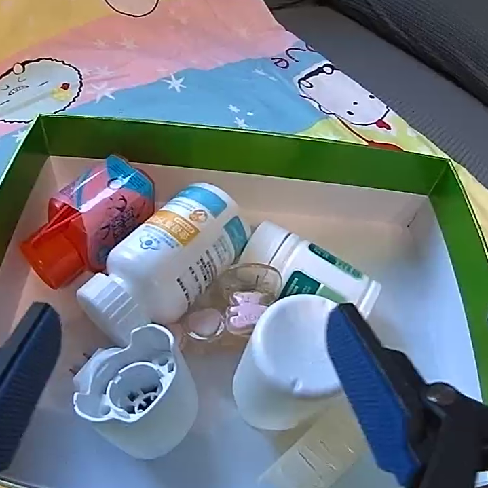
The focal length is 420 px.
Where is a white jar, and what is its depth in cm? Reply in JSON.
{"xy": [289, 371], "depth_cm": 13.7}
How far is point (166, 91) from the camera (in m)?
0.385
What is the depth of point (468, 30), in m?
0.471
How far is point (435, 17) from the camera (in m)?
0.499
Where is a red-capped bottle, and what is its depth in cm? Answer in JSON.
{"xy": [89, 222], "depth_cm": 21.8}
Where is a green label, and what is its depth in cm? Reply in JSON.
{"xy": [316, 269], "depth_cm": 22.0}
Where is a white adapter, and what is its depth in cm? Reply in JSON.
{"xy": [140, 395], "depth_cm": 18.0}
